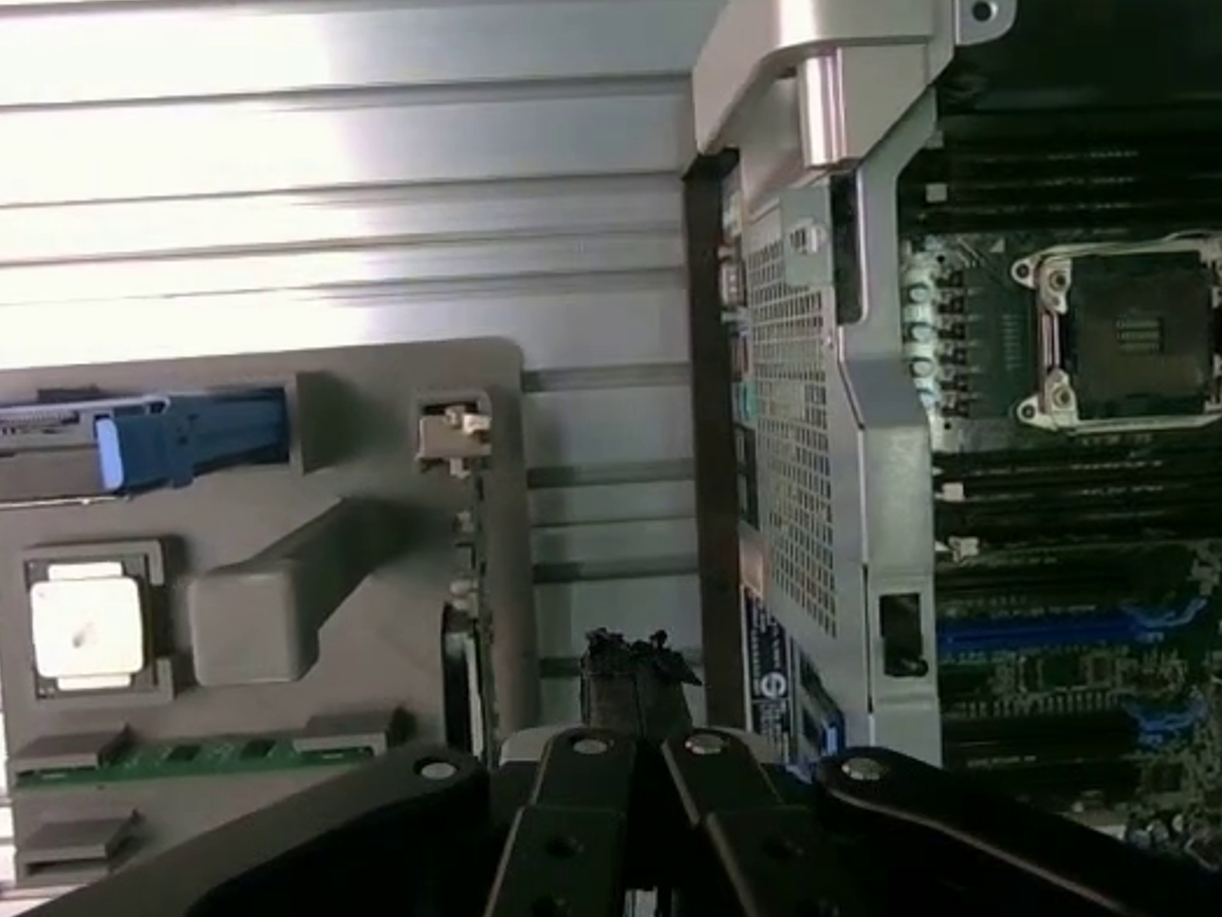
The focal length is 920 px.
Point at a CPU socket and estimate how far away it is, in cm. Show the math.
Pixel: (1141, 318)
Opposite edges: (1131, 243), (1137, 430)
Span in the image = √((1137 - 1131)² + (430 - 243)²) = 187 px
Physical span ≈ 7.5 cm
Distance = focal length × physical span / span in the image = 920 × 7.5 / 187 = 36.9 cm
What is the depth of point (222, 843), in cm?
8.5
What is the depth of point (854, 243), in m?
0.228
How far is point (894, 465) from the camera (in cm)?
21.3
